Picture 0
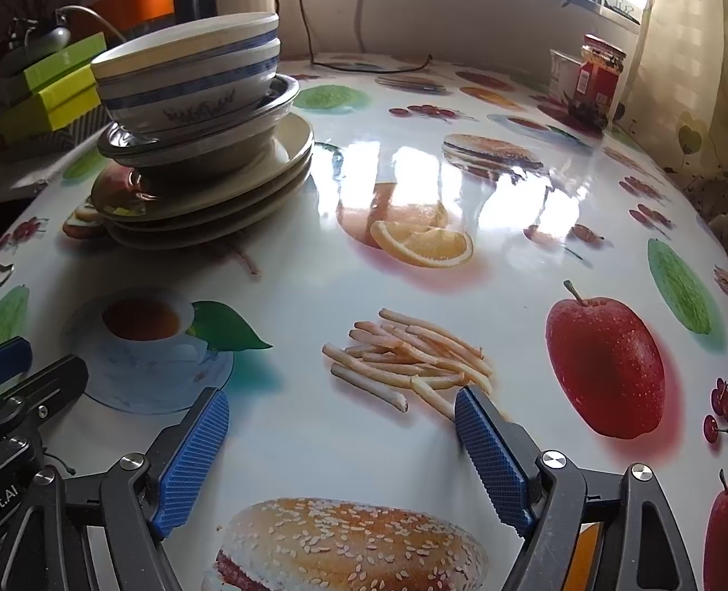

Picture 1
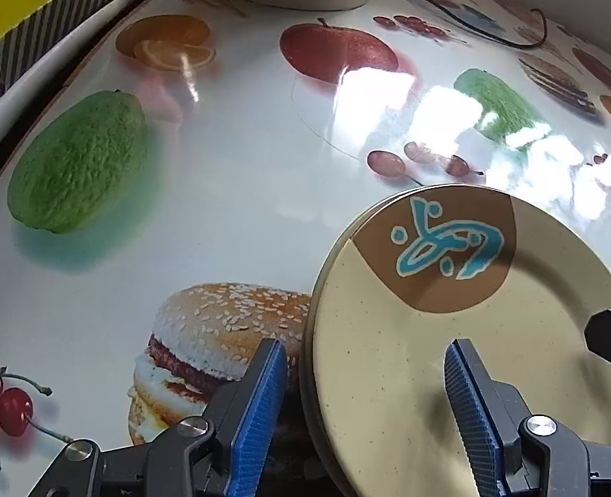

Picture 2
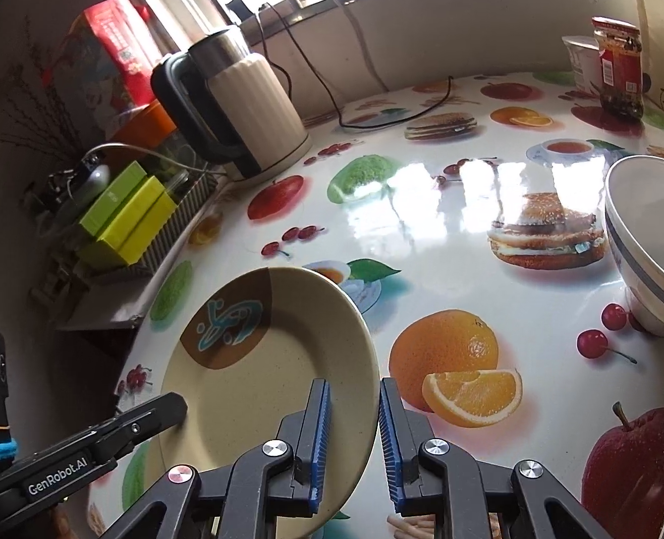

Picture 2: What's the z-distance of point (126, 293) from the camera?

About 45.8 cm

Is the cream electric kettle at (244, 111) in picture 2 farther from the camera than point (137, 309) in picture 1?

Yes

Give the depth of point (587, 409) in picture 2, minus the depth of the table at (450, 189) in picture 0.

-10.6 cm

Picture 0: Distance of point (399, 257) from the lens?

About 17.0 cm

